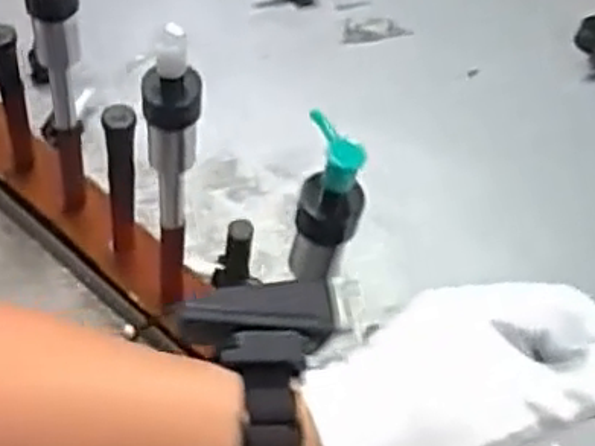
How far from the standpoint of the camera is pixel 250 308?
1.305ft

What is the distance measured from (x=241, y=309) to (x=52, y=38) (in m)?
0.22

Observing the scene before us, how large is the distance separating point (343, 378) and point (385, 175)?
1.268ft

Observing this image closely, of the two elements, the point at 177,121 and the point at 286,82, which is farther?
the point at 286,82

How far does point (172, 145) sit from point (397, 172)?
322mm

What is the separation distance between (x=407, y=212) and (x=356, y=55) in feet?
0.52

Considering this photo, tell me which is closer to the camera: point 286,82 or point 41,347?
point 41,347

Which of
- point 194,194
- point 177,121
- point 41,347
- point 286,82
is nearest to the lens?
point 41,347

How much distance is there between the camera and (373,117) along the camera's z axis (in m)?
0.79

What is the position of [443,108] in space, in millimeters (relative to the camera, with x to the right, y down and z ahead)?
(122, -97, 796)

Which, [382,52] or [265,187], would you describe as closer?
[265,187]

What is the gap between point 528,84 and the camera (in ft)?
2.67

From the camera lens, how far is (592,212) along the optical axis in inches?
29.46

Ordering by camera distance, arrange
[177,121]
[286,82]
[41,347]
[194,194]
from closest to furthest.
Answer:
[41,347] < [177,121] < [194,194] < [286,82]

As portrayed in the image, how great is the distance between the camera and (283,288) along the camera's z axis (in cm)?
41.0

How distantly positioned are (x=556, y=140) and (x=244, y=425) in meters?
0.49

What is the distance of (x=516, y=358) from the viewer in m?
0.38

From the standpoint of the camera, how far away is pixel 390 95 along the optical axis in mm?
798

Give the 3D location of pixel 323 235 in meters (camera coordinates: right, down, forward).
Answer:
(0.011, 0.006, 0.425)

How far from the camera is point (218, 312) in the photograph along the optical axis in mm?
391

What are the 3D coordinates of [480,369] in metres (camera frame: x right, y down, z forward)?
(0.073, 0.059, 0.378)

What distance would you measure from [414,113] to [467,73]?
6.1 centimetres

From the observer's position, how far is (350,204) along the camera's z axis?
419 mm
